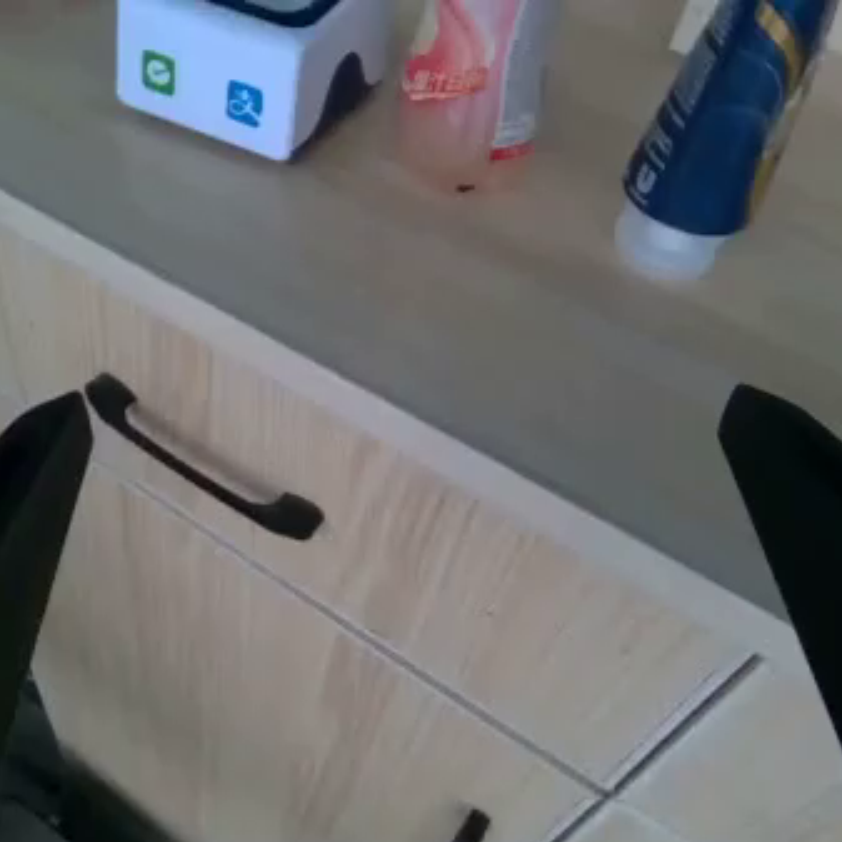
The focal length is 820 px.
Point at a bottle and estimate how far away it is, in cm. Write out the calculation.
Location: (473, 71)
Endpoints: (406, 79), (541, 102)
Apparent size = √((541 − 406)² + (102 − 79)²) = 137 px
Real size ≈ 5.9 cm
Depth = focal length × real size ÷ apparent size = 820 × 5.9 ÷ 137 = 35.3 cm
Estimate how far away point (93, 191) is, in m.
0.345
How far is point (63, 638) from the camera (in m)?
0.676
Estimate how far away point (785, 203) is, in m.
0.413
